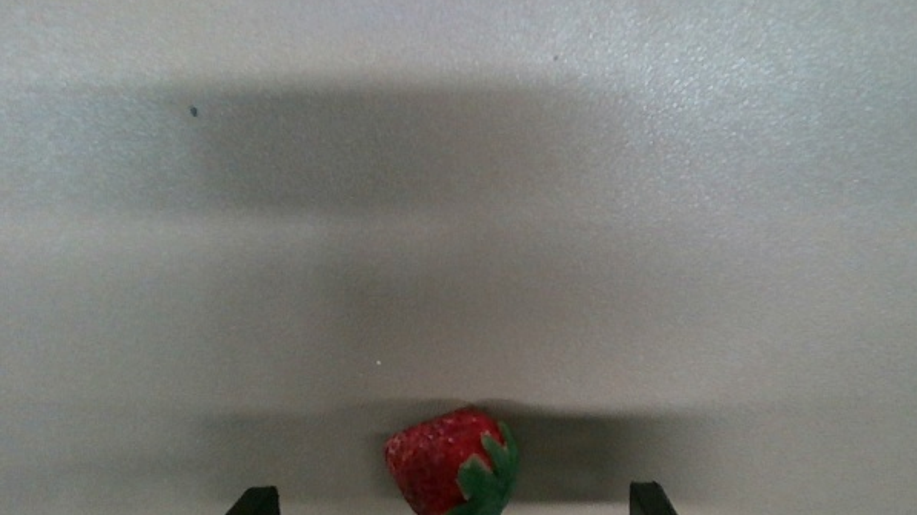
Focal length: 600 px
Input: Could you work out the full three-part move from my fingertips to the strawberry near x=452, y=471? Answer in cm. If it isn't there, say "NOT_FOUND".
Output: left by 0.0 centimeters, up by 1.2 centimeters, back by 1.2 centimeters
